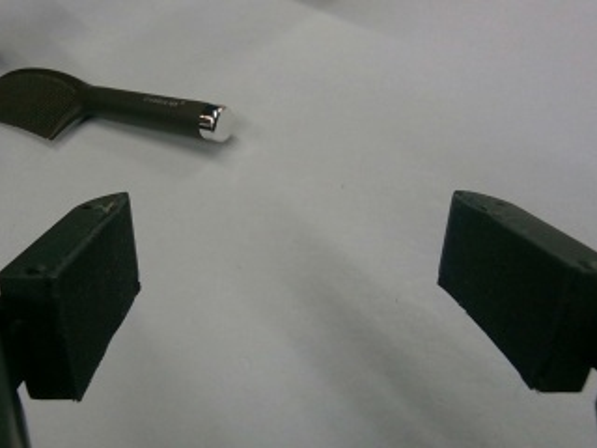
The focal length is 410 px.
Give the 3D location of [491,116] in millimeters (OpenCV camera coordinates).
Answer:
(90, -51, 199)

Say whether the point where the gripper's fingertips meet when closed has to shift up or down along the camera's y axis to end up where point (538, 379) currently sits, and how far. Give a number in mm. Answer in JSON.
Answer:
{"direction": "down", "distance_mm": 23}

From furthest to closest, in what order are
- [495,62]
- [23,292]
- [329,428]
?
[495,62], [329,428], [23,292]

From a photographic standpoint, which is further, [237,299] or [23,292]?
[237,299]

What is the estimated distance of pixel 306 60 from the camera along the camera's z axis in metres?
0.244

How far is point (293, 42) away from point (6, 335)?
239mm

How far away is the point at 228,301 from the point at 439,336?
0.082 metres

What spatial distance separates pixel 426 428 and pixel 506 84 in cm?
16.5

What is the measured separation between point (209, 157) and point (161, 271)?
6.8 centimetres

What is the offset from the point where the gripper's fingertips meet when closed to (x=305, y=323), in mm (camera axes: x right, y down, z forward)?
(4, 32, 45)

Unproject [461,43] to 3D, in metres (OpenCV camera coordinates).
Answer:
(0.089, -0.099, 0.230)

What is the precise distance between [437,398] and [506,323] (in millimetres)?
63

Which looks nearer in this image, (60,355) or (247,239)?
(60,355)

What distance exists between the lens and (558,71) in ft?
0.681

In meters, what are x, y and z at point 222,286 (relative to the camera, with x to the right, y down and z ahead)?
(-0.033, 0.027, 0.172)

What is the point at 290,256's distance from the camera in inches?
6.88

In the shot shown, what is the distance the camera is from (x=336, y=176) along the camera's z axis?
19.4cm

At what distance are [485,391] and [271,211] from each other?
0.354 feet

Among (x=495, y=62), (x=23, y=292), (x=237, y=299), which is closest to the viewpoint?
(x=23, y=292)

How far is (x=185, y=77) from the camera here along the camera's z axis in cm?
25.5

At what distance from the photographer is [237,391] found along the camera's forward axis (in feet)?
0.484

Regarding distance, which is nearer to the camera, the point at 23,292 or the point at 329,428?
the point at 23,292

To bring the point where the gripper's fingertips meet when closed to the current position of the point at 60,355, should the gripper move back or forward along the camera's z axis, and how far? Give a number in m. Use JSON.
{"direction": "back", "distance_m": 0.047}

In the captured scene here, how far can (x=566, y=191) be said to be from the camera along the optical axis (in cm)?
17.2

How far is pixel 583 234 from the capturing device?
0.161 meters

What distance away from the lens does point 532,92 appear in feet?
0.667

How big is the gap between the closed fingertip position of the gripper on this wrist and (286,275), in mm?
60
